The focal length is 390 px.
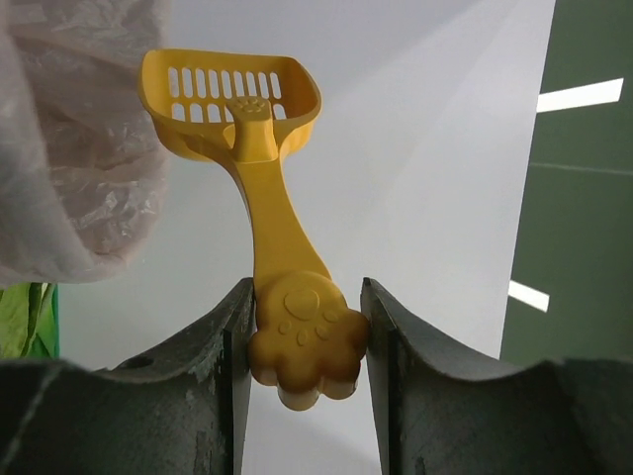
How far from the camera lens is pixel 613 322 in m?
1.366

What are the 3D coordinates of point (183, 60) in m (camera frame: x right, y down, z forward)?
(-0.086, -0.117, 0.253)

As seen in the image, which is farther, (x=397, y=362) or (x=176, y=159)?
(x=176, y=159)

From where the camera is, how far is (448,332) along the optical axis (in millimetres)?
804

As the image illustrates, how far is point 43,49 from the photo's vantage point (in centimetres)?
24.4

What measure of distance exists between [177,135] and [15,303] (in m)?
0.358

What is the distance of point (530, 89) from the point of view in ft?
2.480

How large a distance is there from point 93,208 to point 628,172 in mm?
1466

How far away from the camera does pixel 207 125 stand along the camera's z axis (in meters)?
0.189

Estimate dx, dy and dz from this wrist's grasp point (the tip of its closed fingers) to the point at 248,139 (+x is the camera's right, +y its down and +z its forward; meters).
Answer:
(-0.026, -0.061, 0.019)

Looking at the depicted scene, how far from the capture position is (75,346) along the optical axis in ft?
2.118

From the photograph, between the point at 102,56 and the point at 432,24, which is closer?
the point at 102,56

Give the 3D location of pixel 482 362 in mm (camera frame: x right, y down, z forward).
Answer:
(30, 23, 69)

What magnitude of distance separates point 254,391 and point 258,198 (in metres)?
0.654

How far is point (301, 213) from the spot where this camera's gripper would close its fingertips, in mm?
545

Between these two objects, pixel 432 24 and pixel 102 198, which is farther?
pixel 432 24

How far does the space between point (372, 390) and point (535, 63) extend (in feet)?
2.767

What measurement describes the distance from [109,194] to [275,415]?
25.05 inches

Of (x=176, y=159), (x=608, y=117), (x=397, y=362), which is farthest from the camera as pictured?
(x=608, y=117)

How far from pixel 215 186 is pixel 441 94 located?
0.447 metres

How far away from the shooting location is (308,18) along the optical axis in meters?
0.642

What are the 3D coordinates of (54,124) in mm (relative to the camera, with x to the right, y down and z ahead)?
(-169, -74, 249)

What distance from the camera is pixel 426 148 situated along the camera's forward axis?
72.6 cm

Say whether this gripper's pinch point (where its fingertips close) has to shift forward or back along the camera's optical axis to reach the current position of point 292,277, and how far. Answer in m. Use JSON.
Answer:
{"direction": "back", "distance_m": 0.018}

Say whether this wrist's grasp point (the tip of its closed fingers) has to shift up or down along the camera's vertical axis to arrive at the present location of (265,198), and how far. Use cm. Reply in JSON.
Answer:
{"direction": "up", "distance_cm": 3.5}

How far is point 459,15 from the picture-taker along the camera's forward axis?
69.6 cm

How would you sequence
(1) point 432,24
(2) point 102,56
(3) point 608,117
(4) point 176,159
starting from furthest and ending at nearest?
(3) point 608,117
(1) point 432,24
(4) point 176,159
(2) point 102,56
